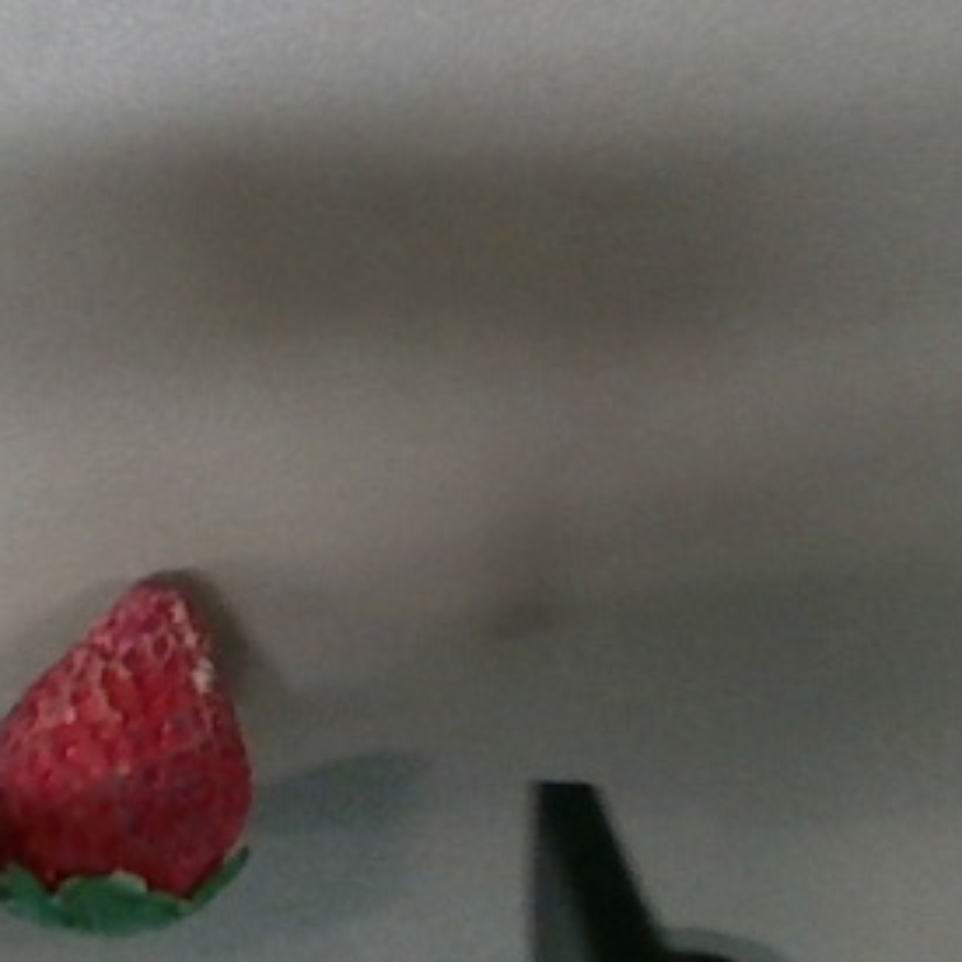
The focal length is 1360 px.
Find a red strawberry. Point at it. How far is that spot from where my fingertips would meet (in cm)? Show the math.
Where the fingertips would meet: pixel (230, 839), depth ≈ 16.4 cm
Red strawberry: pixel (120, 760), depth ≈ 14.3 cm
Forward = object depth − fingertip depth = 14.3 − 16.4 = -2.1 cm
Right of the fingertips ≈ -1.0 cm
Down from the fingertips ≈ -1.6 cm
Distance = √(forward² + right² + down²) = √((-2.1)² + (-1.0)² + (-1.6)²) = 2.8 cm
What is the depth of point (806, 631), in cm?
16.4
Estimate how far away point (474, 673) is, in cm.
16.4
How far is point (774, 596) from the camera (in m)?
0.163
